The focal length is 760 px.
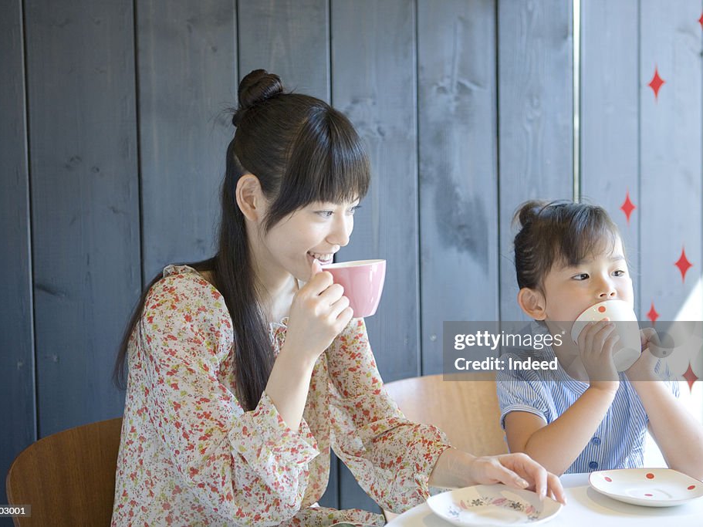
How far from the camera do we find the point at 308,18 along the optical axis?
1.81m

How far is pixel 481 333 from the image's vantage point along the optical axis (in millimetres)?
2011

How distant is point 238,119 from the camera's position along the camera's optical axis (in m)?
1.30

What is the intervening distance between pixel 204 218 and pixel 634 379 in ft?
3.26

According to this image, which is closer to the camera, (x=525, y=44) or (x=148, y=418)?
(x=148, y=418)

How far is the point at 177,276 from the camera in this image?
47.9 inches

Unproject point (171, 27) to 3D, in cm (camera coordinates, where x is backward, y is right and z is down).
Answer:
(-172, -41, -53)

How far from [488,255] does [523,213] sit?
366 millimetres

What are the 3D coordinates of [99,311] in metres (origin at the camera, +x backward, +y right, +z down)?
(-1.70, -0.56, 0.11)

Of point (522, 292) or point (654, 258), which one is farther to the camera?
point (654, 258)

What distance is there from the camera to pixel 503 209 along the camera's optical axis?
1999mm

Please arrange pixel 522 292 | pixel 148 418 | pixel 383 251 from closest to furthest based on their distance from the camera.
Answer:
pixel 148 418 < pixel 522 292 < pixel 383 251

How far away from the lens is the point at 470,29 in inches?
76.7

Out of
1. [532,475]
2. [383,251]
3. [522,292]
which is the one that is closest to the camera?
[532,475]

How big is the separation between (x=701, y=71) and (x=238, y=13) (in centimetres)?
135

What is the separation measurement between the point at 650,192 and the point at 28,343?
5.56 feet

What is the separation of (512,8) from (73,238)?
4.07 ft

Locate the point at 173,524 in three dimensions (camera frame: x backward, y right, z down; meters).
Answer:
(-1.21, -0.28, 0.42)

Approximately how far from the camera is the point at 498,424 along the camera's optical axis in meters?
1.73

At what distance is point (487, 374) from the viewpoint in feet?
5.75

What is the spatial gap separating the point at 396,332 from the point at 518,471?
0.89 meters

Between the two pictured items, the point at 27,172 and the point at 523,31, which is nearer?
the point at 27,172

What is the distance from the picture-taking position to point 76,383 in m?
1.70
